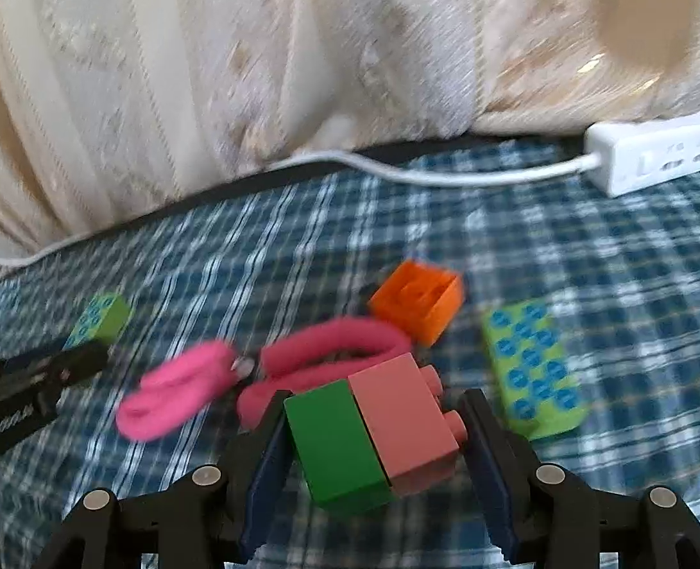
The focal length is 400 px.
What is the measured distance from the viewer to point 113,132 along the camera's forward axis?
1.165ft

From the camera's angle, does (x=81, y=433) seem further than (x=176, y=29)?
No

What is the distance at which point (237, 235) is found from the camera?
319 mm

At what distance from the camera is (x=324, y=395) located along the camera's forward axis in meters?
0.10

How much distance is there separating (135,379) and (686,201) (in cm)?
39.2

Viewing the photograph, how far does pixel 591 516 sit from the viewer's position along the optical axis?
5.5cm

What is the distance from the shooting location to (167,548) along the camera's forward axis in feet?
0.18

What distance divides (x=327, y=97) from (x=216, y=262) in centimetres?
16.0

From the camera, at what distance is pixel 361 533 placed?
12.8cm

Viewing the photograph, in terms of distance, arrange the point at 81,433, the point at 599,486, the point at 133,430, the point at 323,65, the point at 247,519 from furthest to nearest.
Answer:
the point at 323,65 → the point at 81,433 → the point at 133,430 → the point at 599,486 → the point at 247,519

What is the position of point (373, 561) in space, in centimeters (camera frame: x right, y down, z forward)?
(0.6, 10.0, 11.8)

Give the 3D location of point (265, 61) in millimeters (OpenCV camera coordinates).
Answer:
(-75, -190, 296)

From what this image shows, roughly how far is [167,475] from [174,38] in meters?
0.34

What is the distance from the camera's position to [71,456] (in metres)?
0.19

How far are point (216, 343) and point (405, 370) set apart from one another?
133 millimetres

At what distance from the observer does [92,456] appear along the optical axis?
0.19 m

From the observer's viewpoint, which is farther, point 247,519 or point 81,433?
point 81,433

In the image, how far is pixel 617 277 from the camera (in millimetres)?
174

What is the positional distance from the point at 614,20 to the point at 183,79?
0.37 meters

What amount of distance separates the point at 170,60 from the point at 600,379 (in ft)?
1.33

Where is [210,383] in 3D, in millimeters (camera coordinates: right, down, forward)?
(-68, 47, 179)

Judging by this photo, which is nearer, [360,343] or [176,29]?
[360,343]

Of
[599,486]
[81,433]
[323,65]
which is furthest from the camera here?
[323,65]
